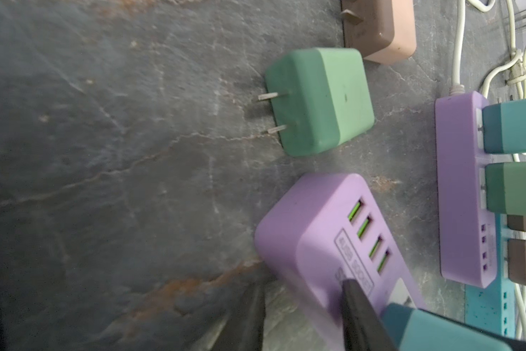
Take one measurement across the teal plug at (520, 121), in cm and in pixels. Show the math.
Real size ≈ 4.1 cm
Endpoints: (519, 100), (523, 152)
Apparent size = √((523 - 519)² + (152 - 100)²) = 52 px
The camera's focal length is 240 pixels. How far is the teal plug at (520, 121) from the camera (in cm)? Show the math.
Depth = focal length × real size / apparent size = 240 × 4.1 / 52 = 18.9 cm
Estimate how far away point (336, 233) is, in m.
0.10
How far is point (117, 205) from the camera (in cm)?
7.9
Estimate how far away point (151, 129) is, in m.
0.09
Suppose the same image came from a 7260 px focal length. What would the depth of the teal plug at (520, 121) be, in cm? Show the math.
Depth = focal length × real size / apparent size = 7260 × 4.1 / 52 = 572.4 cm
